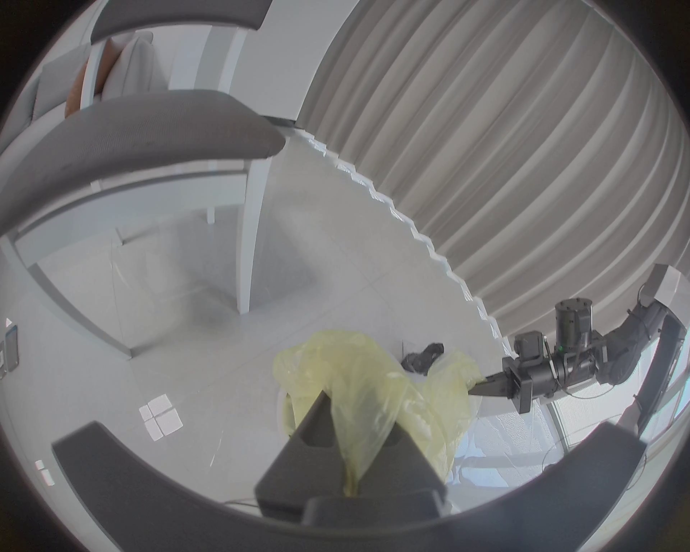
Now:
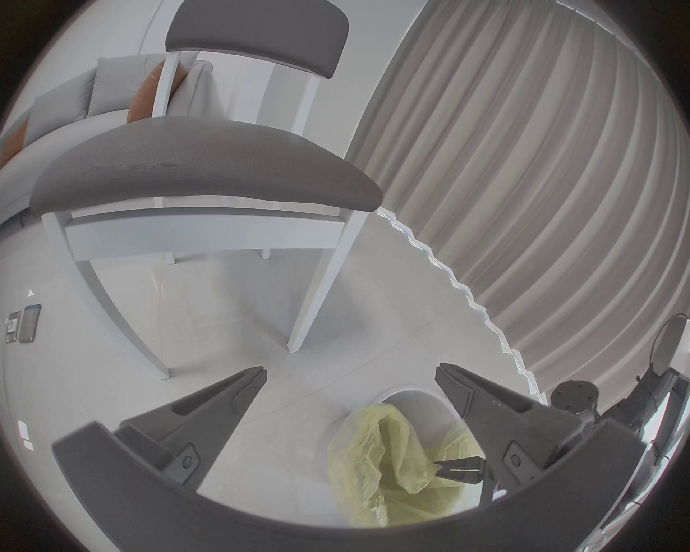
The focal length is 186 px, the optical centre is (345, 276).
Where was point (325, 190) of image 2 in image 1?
[202, 146]
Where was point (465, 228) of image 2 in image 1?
[426, 178]
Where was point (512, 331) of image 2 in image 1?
[474, 280]
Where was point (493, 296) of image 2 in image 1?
[455, 246]
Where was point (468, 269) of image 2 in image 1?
[429, 220]
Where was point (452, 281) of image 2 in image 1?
[413, 232]
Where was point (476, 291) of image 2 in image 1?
[438, 242]
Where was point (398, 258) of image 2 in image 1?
[355, 211]
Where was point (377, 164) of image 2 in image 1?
[334, 114]
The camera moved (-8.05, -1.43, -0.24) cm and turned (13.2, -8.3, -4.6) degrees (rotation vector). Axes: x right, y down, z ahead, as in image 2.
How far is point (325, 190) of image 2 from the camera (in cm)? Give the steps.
In image 1: (202, 146)
Lens distortion: too large to triangulate
Depth ≈ 16.1 cm
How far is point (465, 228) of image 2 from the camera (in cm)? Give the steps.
In image 1: (426, 178)
Lens distortion: too large to triangulate
Depth ≈ 111.3 cm
